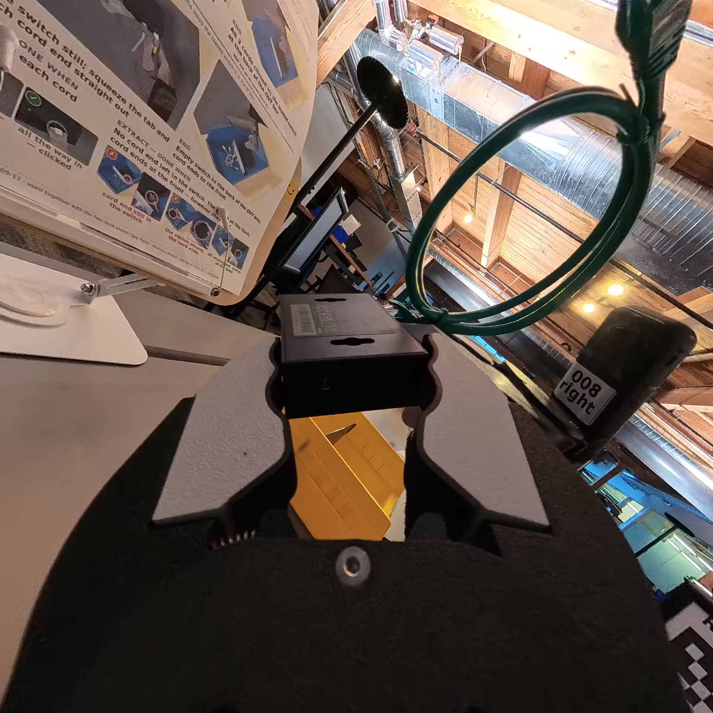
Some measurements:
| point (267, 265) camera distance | 268 cm |
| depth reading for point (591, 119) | 261 cm |
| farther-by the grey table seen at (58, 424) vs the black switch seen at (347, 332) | 13 cm |
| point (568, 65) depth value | 187 cm |
